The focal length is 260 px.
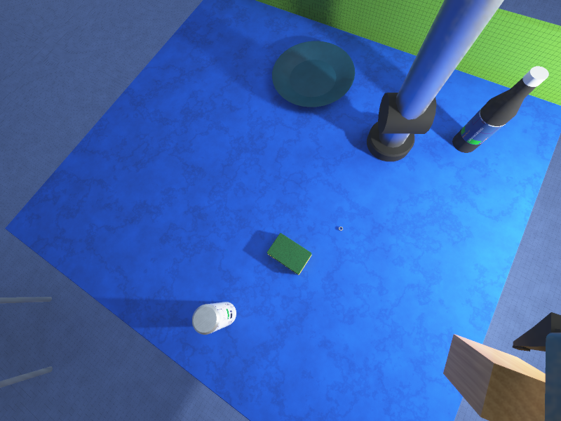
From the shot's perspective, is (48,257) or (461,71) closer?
(48,257)

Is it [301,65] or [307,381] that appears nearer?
[307,381]

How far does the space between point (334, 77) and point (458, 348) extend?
0.736 meters

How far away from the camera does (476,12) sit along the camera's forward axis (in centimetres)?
33.2

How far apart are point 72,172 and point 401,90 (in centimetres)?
89.8

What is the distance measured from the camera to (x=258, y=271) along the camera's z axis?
0.637 metres

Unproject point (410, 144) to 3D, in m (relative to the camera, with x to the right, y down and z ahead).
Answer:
(0.330, -0.166, 0.662)

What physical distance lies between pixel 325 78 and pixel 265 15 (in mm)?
343

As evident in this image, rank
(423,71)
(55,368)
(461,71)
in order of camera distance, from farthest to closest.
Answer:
(55,368) > (461,71) > (423,71)

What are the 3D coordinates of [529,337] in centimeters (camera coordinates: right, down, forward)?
(23.7, 12.0, 24.9)

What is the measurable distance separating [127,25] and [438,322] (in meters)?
2.916

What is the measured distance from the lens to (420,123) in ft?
1.826

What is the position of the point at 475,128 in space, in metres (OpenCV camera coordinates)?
(0.451, -0.190, 0.603)

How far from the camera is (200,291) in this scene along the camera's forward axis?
2.083 feet

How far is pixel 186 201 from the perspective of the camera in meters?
0.709

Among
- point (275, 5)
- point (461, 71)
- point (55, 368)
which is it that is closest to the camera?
point (461, 71)

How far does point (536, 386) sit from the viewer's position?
23.3cm

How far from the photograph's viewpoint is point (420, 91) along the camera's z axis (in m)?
0.477

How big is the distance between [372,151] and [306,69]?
340 millimetres

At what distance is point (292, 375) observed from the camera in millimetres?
564

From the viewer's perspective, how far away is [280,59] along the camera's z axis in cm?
79.8

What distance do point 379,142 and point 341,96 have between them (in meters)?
0.180
